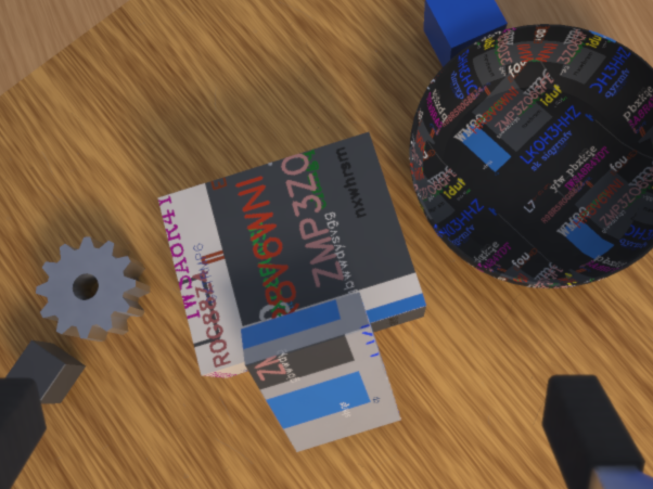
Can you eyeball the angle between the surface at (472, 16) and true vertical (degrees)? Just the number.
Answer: 90
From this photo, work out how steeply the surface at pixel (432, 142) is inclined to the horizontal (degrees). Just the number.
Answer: 48
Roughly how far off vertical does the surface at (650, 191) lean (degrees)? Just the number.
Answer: 40
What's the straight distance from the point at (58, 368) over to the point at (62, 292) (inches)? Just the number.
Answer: 1.5
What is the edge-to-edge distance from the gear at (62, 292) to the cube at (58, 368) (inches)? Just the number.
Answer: 0.4
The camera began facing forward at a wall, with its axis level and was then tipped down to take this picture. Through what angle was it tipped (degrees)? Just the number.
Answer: 76
